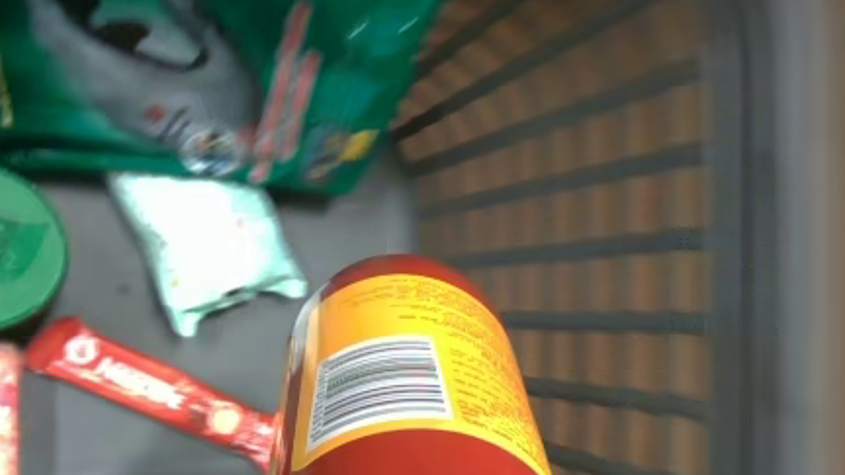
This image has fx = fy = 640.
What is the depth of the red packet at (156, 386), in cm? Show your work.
Actual span ≈ 2.7 cm
Edges: (145, 413), (166, 367)
Span in pixels = √((166 − 145)² + (413 − 367)²) = 51 px
Depth = focal length × actual span ÷ span in pixels = 640 × 2.7 ÷ 51 = 33.9 cm
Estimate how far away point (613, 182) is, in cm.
28.7
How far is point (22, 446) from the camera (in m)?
0.320
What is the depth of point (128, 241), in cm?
34.5
